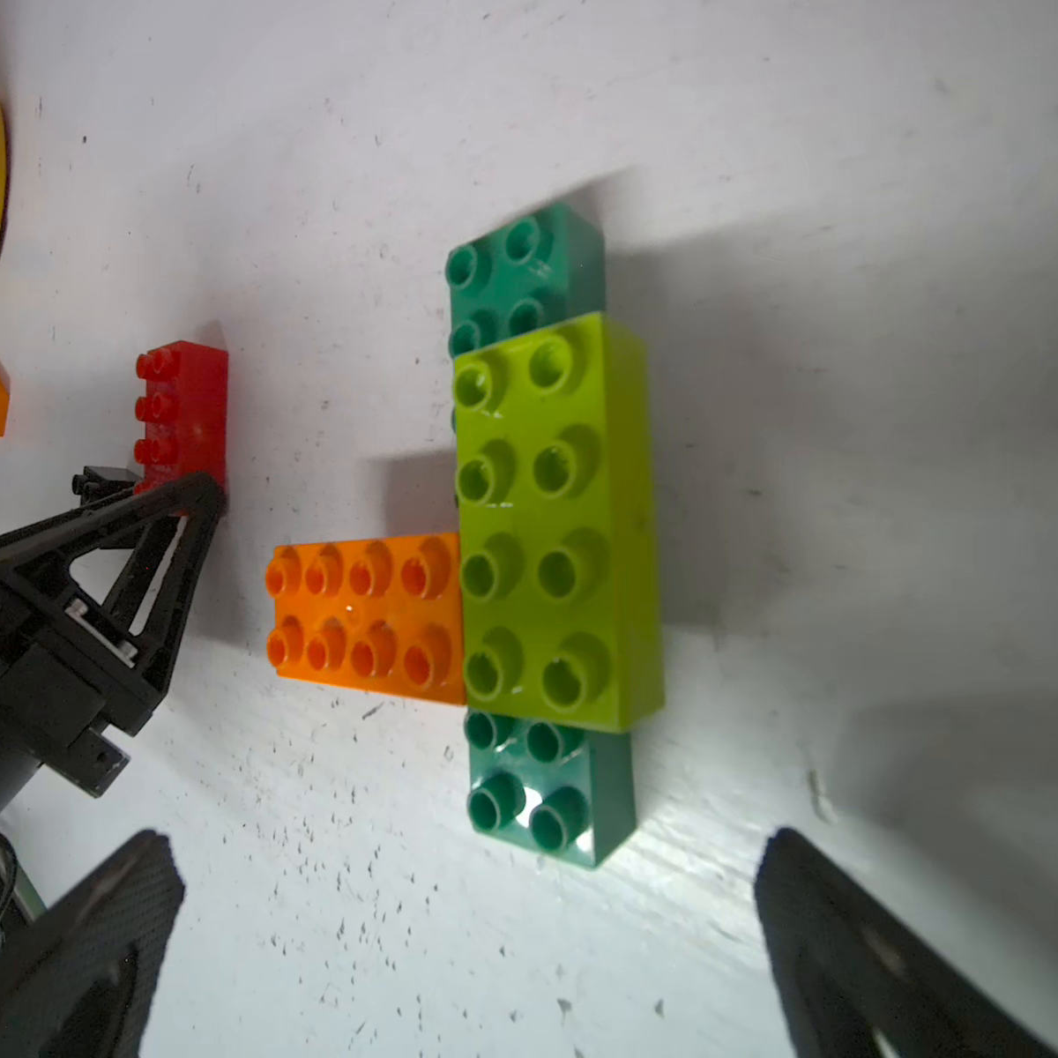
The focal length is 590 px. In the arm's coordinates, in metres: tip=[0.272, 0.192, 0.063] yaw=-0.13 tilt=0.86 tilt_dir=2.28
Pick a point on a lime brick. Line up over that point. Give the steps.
Lime brick: pixel (561, 522)
Going straight down, the gripper lands at: (562, 808)
Error right in the image: about 0.008 m
Error up in the image: about 0.052 m
Image right, in the arm's axes = (cos(yaw), sin(yaw)) = (cos(-0.13), sin(-0.13)) = (0.992, -0.130)
Image up, in the arm's axes = (-sin(yaw), cos(yaw)) = (0.130, 0.992)
Move = error right * image right + error up * image up = 0.008 * (0.992, -0.130) + 0.052 * (0.130, 0.992) = (0.015, 0.051) m
Goal = tip + move = (0.272, 0.192) + (0.015, 0.051) = (0.287, 0.243) m
Length of the move = sqrt(0.015^2 + 0.051^2) = 0.053 m
Lined up before the move (within 0.02 m)? 0.053 >= 0.02, so no
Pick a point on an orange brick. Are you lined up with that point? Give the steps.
Orange brick: pixel (366, 610)
Going straight down, the gripper lands at: (562, 808)
Error right in the image: about -0.043 m
Error up in the image: about 0.035 m
Image right, in the arm's axes = (cos(yaw), sin(yaw)) = (cos(-0.13), sin(-0.13)) = (0.992, -0.130)
Image up, in the arm's axes = (-sin(yaw), cos(yaw)) = (0.130, 0.992)
Move = error right * image right + error up * image up = -0.043 * (0.992, -0.130) + 0.035 * (0.130, 0.992) = (-0.038, 0.040) m
Goal = tip + move = (0.272, 0.192) + (-0.038, 0.040) = (0.234, 0.232) m
Length of the move = sqrt((-0.038)^2 + 0.040^2) = 0.055 m
Lined up (within 0.02 m)? 0.055 >= 0.02, so no
